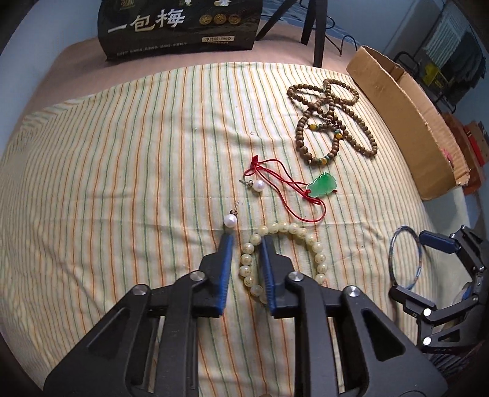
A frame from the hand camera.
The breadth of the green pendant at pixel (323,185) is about 1.5 centimetres.
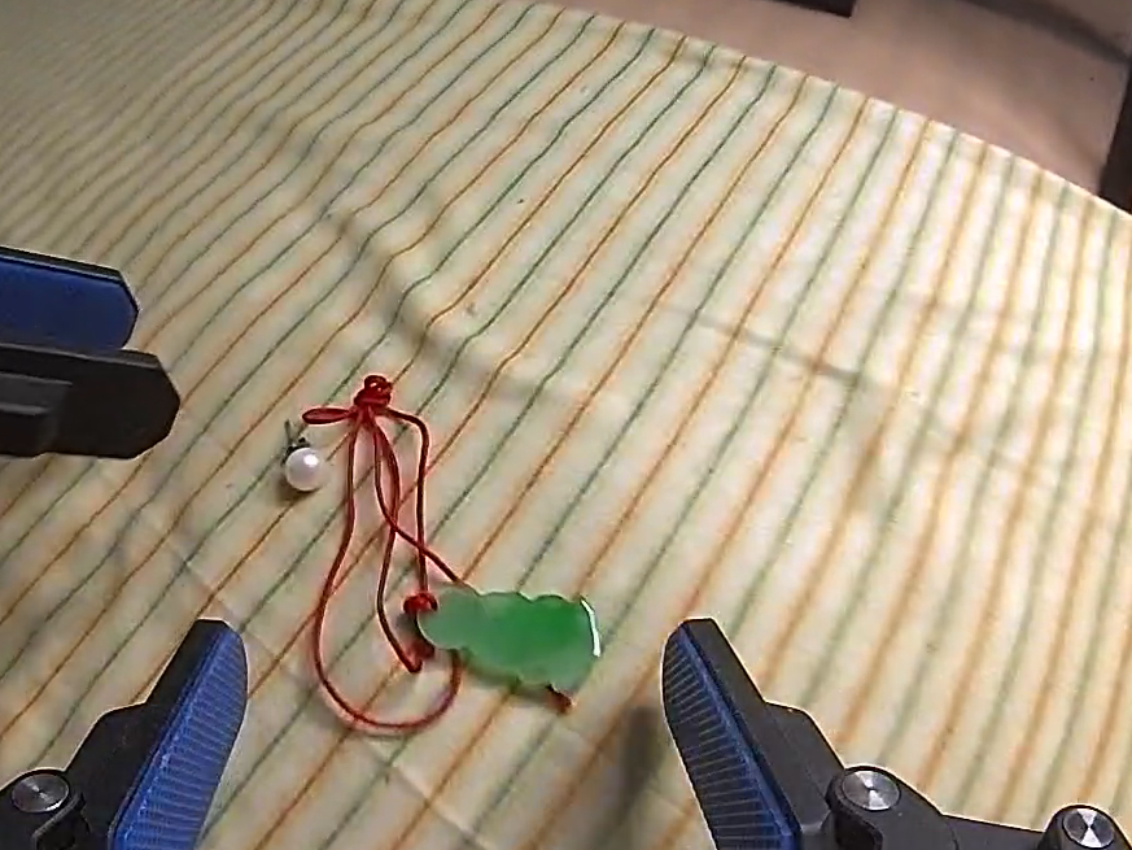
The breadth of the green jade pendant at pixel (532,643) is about 1.5 centimetres.
